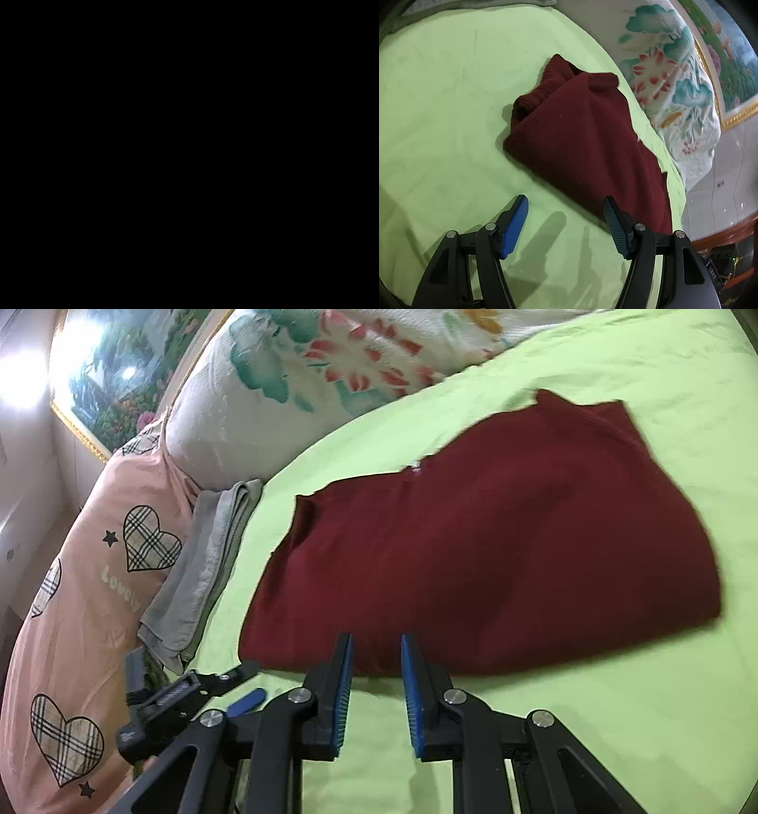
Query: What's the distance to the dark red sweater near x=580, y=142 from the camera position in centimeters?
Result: 15.2 cm
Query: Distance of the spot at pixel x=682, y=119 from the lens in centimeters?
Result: 50.9 cm
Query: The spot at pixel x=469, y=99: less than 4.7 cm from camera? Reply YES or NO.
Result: NO
